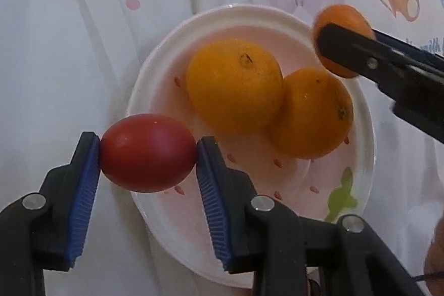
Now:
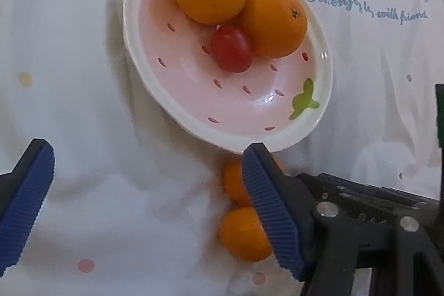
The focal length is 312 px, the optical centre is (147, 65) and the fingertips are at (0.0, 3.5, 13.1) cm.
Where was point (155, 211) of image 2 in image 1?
out of view
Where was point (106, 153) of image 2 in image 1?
out of view
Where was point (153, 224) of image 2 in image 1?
out of view
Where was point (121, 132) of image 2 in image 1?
[136, 282]
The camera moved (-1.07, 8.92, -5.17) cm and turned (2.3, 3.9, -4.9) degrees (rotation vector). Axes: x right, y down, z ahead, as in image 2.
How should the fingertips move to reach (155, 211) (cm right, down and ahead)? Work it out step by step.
In image 1: out of view, so can't triangulate
Depth ≈ 19.2 cm
Right of the camera ≈ 0.5 cm
Down from the camera ≈ 9.7 cm
Offset = (right, down, depth) - fingertips = (0.5, 9.7, 19.2) - (0.0, 3.5, 13.1) = (0.5, 6.2, 6.1) cm
Between the fingers? no
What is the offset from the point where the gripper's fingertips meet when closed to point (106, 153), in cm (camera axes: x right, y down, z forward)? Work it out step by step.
In image 1: out of view, so can't triangulate
Depth ≈ 19.6 cm
Right of the camera ≈ -2.7 cm
Down from the camera ≈ 5.7 cm
Offset = (right, down, depth) - fingertips = (-2.7, 5.7, 19.6) - (0.0, 3.5, 13.1) = (-2.7, 2.2, 6.5) cm
Between the fingers? no
